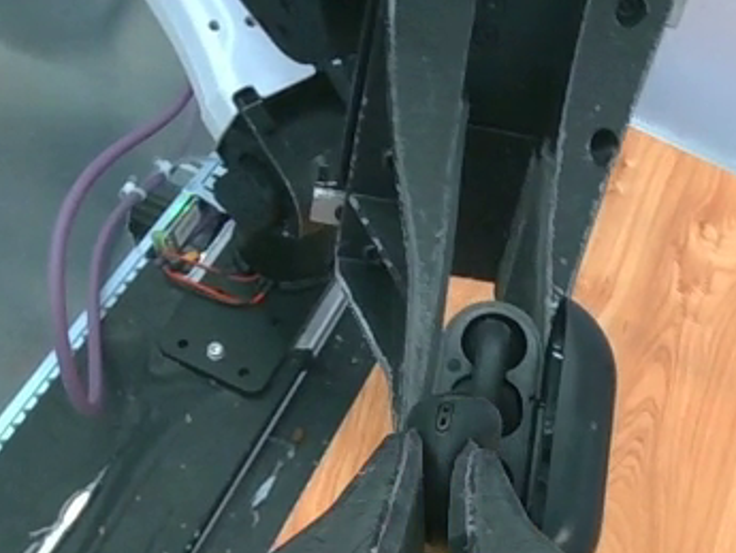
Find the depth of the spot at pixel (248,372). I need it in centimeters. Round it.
around 55 cm
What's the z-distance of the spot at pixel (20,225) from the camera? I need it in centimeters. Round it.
around 60 cm
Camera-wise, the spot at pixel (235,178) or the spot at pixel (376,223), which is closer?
the spot at pixel (376,223)
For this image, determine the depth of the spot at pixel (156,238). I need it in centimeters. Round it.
around 60 cm
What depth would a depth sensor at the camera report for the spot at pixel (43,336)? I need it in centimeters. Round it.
around 56 cm
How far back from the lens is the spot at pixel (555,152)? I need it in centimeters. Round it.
around 23 cm
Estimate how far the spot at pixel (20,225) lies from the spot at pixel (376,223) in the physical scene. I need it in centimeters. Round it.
around 41 cm
